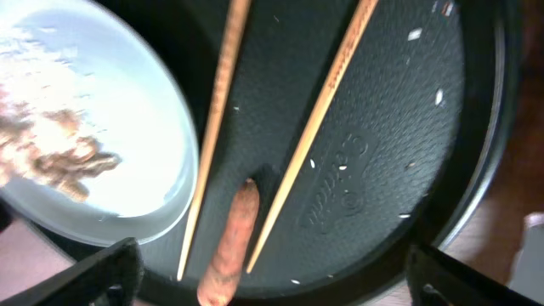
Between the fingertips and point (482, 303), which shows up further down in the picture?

Point (482, 303)

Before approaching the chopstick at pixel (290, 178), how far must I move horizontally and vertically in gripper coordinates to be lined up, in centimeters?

Right 1.4 cm, down 2.6 cm

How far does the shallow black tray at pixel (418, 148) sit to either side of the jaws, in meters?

Right 0.092 m

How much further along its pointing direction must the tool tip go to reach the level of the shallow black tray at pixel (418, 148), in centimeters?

About 8.4 cm

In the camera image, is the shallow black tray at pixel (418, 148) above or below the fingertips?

Above

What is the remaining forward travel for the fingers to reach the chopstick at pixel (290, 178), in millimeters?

About 97 mm

